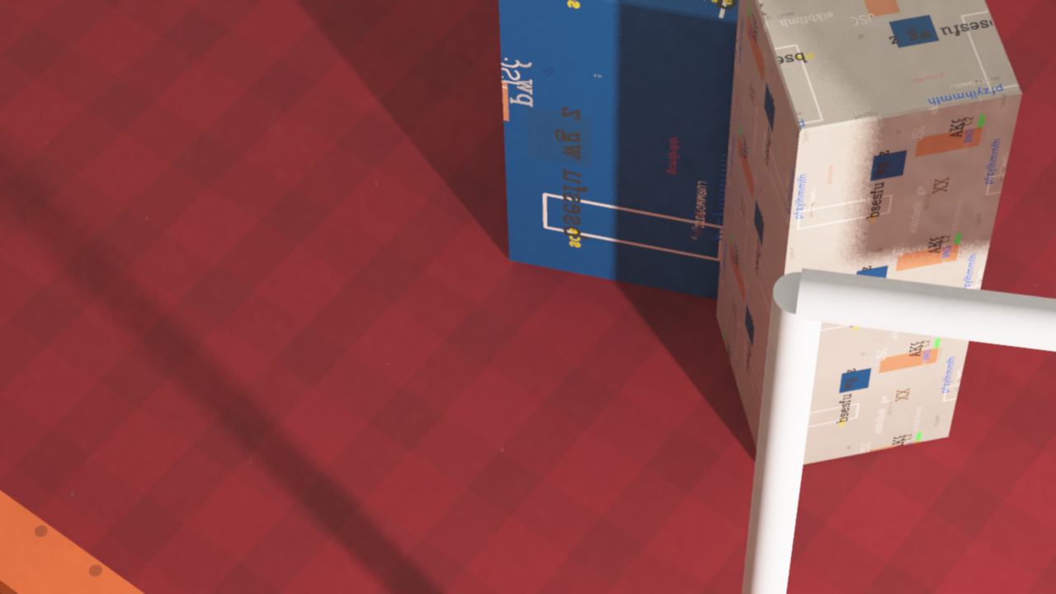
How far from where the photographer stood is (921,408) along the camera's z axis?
3.150ft

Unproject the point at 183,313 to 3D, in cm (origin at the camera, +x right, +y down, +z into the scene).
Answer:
(-13.1, 0.6, 101.9)

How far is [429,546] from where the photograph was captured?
960mm

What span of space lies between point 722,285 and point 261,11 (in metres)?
0.243

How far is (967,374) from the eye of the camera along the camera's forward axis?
0.997 meters

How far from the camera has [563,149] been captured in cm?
96.2

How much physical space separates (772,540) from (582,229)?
34.7 centimetres

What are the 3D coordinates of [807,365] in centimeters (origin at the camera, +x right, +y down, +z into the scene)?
(6.3, 1.5, 60.2)

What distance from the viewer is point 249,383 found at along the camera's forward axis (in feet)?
3.283

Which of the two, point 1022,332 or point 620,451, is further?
point 620,451

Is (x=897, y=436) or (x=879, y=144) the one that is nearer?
(x=879, y=144)

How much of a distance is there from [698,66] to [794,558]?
0.182m

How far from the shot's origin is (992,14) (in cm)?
109.5

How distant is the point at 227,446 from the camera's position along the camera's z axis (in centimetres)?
98.5

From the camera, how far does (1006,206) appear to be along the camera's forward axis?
1040mm

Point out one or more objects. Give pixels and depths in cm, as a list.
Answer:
- box (862,191): 84.0 cm

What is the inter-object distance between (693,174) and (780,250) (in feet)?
0.312

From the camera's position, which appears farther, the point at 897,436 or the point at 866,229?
the point at 897,436
